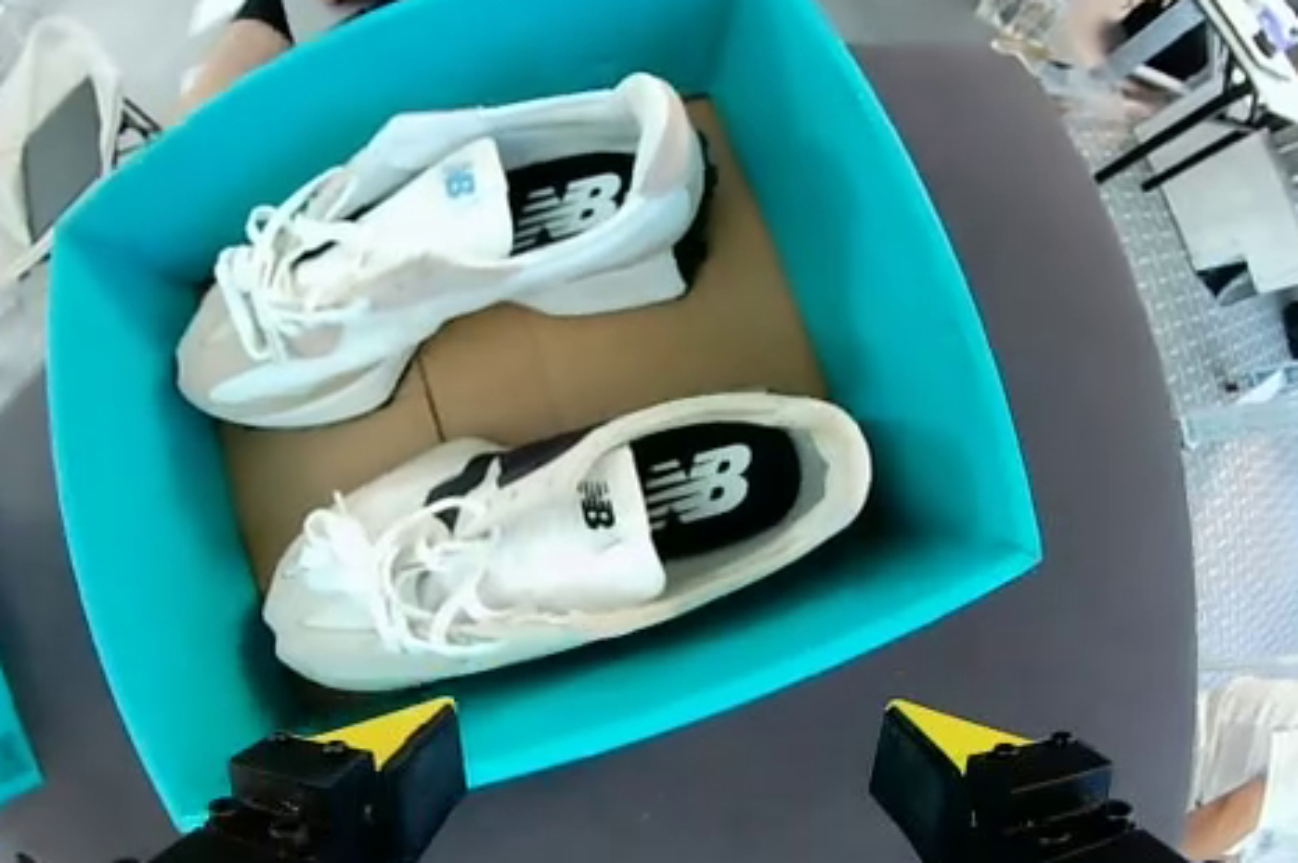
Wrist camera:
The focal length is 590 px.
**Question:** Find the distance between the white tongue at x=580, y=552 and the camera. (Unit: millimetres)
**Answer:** 201 millimetres.

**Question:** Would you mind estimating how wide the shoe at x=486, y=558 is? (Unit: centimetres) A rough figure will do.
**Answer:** 8 centimetres.

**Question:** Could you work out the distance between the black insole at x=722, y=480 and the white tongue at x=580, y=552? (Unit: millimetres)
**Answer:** 87 millimetres.

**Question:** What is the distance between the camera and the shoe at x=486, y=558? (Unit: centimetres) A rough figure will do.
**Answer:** 21 centimetres.

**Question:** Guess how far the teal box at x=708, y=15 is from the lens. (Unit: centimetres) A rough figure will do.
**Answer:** 22 centimetres.

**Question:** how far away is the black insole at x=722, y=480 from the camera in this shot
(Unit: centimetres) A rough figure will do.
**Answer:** 26 centimetres.

